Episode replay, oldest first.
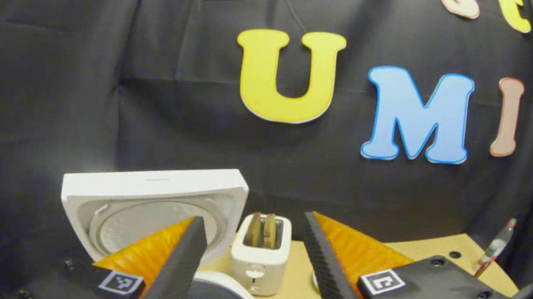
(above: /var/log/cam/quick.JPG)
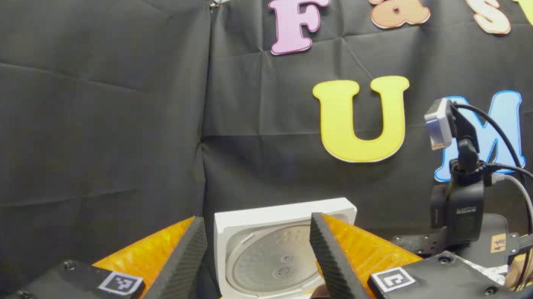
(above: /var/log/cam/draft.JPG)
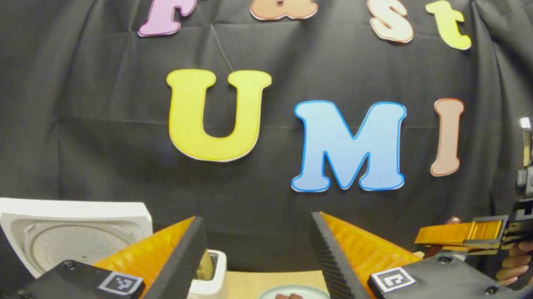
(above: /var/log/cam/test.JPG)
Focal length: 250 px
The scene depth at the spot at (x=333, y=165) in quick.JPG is 745 mm.
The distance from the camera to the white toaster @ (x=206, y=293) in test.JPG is 451 mm.
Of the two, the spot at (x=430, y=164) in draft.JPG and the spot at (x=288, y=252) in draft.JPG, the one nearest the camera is the spot at (x=288, y=252) in draft.JPG.
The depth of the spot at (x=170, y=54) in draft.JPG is 882 mm.
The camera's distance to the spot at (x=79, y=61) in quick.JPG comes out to 616 mm.
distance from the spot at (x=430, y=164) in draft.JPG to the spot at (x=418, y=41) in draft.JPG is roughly 508 mm
